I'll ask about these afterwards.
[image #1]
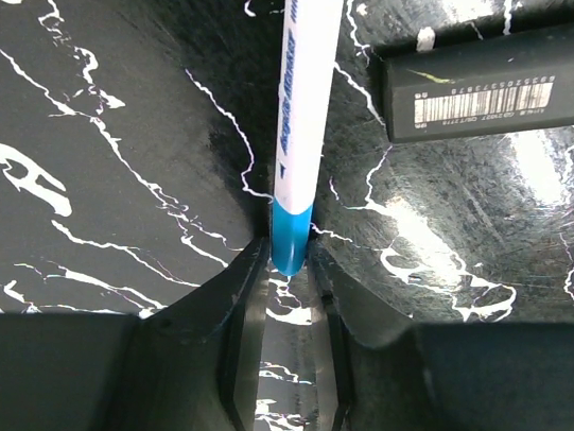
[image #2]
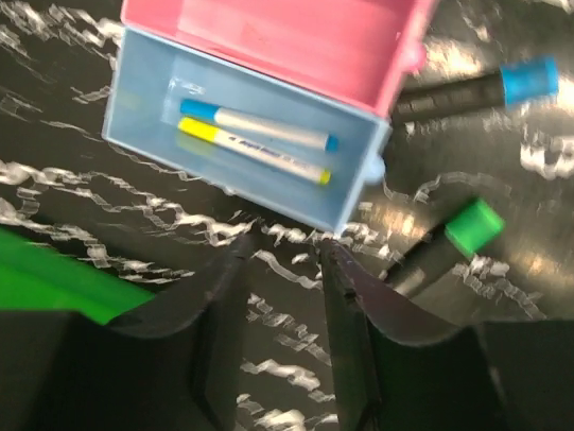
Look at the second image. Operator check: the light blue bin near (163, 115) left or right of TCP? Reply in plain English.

To center on the light blue bin near (163, 115), the arm must translate left.

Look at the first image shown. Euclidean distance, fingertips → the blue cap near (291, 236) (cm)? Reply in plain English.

Distance from the claw tips to the blue cap near (291, 236) is estimated at 1.8 centimetres.

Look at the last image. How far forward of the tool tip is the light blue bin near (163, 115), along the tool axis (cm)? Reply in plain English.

The forward offset of the light blue bin near (163, 115) from the gripper's fingertips along the gripper's pointing direction is 17.7 centimetres.

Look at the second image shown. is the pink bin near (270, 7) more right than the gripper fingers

no

